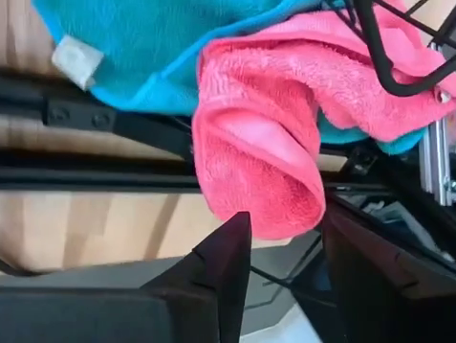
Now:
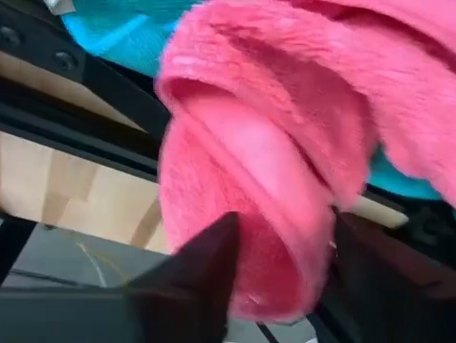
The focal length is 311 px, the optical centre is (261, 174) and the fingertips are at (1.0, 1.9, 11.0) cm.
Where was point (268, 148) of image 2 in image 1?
[272, 134]
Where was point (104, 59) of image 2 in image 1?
[134, 111]
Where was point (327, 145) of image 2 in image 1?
[297, 123]
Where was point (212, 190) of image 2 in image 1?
[240, 172]
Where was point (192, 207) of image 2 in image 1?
[232, 187]
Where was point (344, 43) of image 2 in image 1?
[297, 63]
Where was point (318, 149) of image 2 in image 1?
[295, 127]
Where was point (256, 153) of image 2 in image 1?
[267, 139]
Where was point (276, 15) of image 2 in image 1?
[257, 57]
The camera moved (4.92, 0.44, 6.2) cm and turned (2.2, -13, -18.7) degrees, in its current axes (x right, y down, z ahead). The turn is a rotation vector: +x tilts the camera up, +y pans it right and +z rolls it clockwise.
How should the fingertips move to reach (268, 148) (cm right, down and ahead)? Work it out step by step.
In image 1: (272, 134)
Lens distortion: small
With the camera's turn undone = (272, 134) rotated by (-2.2, 13, 18.7) degrees = (354, 162)
Disparity in x = 354 − 268 = 86 px
Pixels from centre = 354 − 261 = 93 px
Depth = (focal length × move right − pixels from centre × move ahead) / disparity = (311 × 4.92 − 93 × 6.2) / 86 = (1530.12 − 576.6) / 86 = 953.52 / 86 = 11.1 cm
Right of the camera = (x − centre x) × depth / focal length = (268 − 261) × 11.1 / 311 = 0.2 cm
Down from the camera = (y − centre y) × depth / focal length = (148 − 174) × 11.1 / 311 = -0.9 cm
From the fingertips = (right, down, depth) − fingertips = (0.2, -0.9, 11.1) − (1.0, 1.9, 11.0) = (-0.8, -2.8, 0.1) cm
Would the fingertips close on that exact spot? no
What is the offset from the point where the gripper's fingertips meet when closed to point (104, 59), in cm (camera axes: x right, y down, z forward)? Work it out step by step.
In image 1: (134, 111)
Lens distortion: small
With the camera's turn undone = (134, 111) rotated by (-2.2, 13, 18.7) degrees = (233, 102)
Disparity in x = 233 − 104 = 129 px
Pixels from centre = 233 − 261 = -28 px
Depth = (focal length × move right − pixels from centre × move ahead) / disparity = (311 × 4.92 − (-28) × 6.2) / 129 = (1530.12 − (-173.6)) / 129 = 1703.72 / 129 = 13.2 cm
Right of the camera = (x − centre x) × depth / focal length = (104 − 261) × 13.2 / 311 = -6.7 cm
Down from the camera = (y − centre y) × depth / focal length = (59 − 174) × 13.2 / 311 = -4.9 cm
From the fingertips = (right, down, depth) − fingertips = (-6.7, -4.9, 13.2) − (1.0, 1.9, 11.0) = (-7.7, -6.8, 2.2) cm
Would the fingertips close on that exact spot? no
